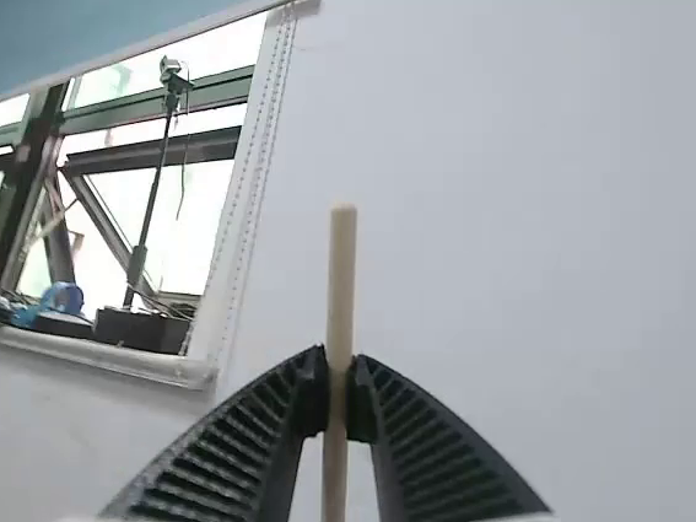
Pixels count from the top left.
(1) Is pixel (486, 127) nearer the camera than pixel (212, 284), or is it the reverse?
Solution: pixel (486, 127)
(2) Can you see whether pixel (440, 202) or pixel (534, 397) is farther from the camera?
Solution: pixel (440, 202)
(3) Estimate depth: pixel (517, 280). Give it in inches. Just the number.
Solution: 19.4
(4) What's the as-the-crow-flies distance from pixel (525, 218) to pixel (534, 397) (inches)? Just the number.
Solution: 6.3
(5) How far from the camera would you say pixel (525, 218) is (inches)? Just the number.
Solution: 19.7
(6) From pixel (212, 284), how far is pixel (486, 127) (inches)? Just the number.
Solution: 15.2
